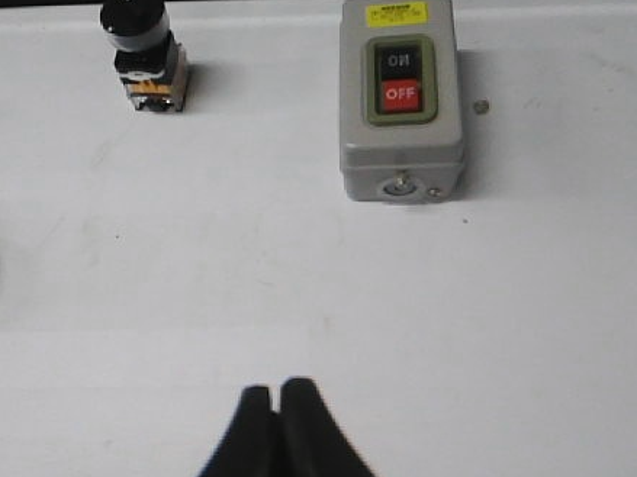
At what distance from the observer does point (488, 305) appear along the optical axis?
0.351 metres

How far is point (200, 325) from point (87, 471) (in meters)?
0.085

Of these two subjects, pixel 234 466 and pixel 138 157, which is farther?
pixel 138 157

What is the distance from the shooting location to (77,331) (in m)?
0.355

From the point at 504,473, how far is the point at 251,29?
0.965 ft

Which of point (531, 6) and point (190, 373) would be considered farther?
point (531, 6)

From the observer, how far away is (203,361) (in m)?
0.345

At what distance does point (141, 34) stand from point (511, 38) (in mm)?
214

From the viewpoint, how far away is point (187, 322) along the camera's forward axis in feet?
1.164

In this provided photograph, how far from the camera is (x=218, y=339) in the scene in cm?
35.0

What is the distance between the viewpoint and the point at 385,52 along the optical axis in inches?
14.27

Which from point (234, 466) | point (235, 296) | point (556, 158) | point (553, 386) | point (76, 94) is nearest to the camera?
point (234, 466)

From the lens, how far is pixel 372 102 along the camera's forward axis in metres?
0.348

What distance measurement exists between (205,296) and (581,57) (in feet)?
0.828

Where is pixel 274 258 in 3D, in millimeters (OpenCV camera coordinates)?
(-23, 11, 370)

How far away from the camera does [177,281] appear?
366mm

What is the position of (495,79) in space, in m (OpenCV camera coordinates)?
(0.100, -0.091, 0.417)

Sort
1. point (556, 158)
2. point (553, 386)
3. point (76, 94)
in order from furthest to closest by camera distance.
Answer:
point (76, 94), point (556, 158), point (553, 386)

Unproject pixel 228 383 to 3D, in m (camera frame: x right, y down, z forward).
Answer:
(-0.043, 0.069, 0.339)

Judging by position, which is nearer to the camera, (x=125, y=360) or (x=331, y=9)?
(x=125, y=360)

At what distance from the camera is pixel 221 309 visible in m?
0.357

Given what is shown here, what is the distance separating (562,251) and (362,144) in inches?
4.47

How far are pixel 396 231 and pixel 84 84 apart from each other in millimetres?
213
